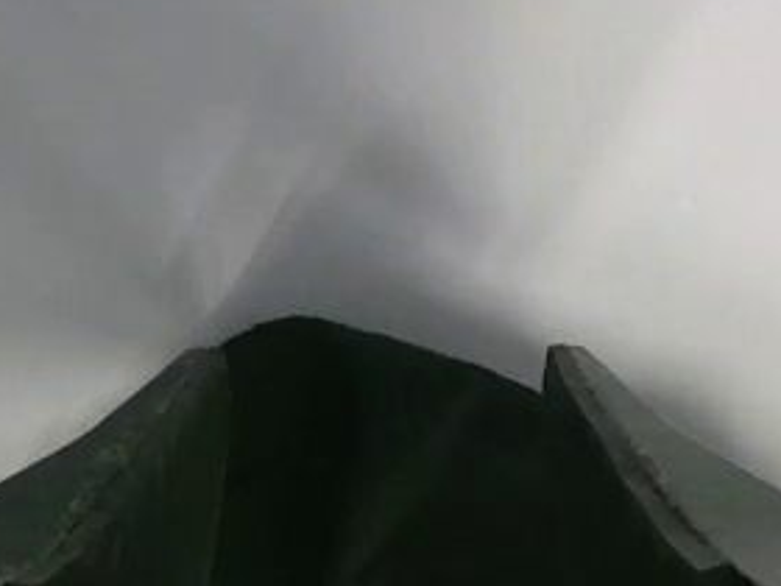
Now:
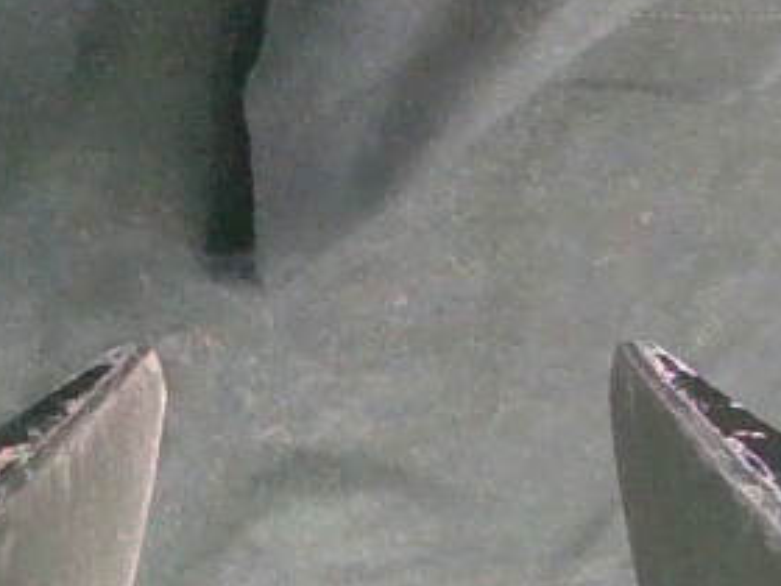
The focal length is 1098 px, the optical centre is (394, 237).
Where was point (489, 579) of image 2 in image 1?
out of view
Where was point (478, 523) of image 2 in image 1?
out of view
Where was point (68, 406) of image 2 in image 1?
on the gripper
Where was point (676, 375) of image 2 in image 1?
on the gripper
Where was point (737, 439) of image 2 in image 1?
on the gripper
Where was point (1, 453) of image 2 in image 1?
on the gripper
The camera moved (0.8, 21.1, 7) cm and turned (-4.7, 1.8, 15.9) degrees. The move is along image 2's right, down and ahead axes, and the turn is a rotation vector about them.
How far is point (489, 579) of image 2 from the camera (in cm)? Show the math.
Match in image 1: out of view, so can't triangulate
Estimated depth ≈ 24.5 cm
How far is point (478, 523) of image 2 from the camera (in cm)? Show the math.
Match in image 1: out of view, so can't triangulate
Estimated depth ≈ 23.8 cm
